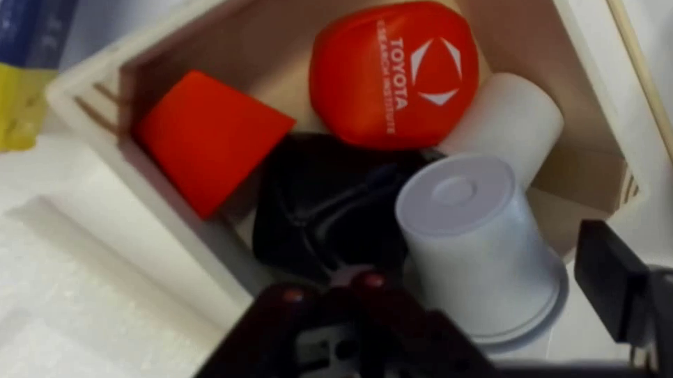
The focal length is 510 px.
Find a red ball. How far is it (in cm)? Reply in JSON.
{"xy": [397, 75], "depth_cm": 16.2}
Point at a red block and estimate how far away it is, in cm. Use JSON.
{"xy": [212, 142], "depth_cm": 14.7}
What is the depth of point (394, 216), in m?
0.168
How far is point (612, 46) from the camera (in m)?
0.238
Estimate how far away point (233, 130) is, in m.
0.148
